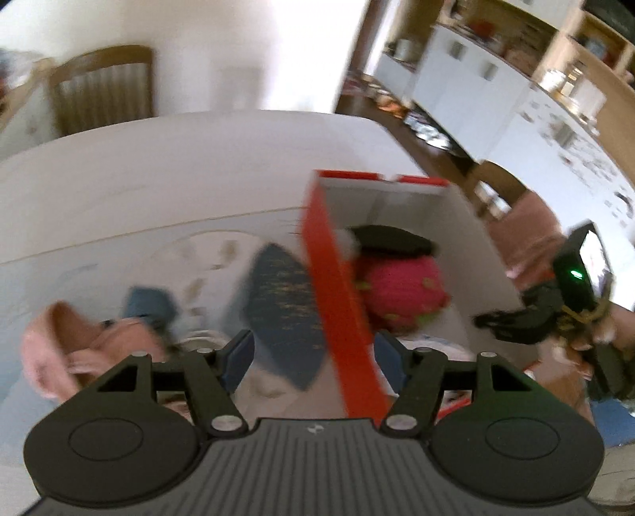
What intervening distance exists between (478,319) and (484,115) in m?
2.02

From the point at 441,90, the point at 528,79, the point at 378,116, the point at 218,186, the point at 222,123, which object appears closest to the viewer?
the point at 218,186

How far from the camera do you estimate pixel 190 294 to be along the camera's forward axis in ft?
1.06

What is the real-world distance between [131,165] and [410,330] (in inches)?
19.05

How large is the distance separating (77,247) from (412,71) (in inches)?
111.18

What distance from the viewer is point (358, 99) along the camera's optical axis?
2.42 metres

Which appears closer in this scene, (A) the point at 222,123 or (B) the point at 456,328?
(B) the point at 456,328

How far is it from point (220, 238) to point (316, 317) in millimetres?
160

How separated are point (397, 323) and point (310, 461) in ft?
0.87

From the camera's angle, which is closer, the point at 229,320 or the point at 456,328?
the point at 229,320

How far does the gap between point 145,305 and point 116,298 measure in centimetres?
4.2

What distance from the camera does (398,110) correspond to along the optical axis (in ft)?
7.74

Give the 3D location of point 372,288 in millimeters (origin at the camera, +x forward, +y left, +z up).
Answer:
(302, -59, -24)

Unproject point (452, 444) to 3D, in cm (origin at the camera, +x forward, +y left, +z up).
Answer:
(4.9, -2.9, -3.7)

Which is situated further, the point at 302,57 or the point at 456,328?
the point at 302,57

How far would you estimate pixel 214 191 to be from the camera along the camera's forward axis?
1.367 feet

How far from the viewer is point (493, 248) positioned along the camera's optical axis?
32.5cm

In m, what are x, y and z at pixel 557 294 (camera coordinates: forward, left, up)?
(0.234, -0.255, -0.031)

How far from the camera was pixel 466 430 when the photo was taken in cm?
5.2

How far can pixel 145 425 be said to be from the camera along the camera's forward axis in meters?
0.05

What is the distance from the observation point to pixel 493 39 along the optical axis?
60.98 inches

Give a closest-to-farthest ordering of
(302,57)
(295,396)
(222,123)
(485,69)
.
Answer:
(295,396), (222,123), (302,57), (485,69)

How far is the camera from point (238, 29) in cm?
86.4
